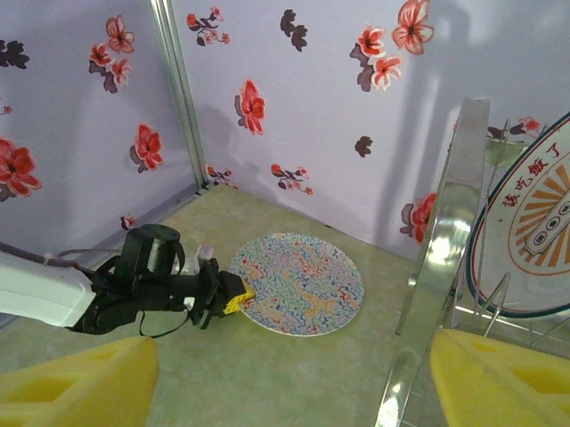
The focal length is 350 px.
Q1. Set the gripper width for the speckled plate @ (307, 285): how wide is it? Roughly is fine. Tell me briefly.
A1. My estimate is 211 millimetres.

Q2. the dish rack @ (438, 302) or the speckled plate @ (307, 285) nearer to camera
Tell me briefly.
A2. Closer: the dish rack

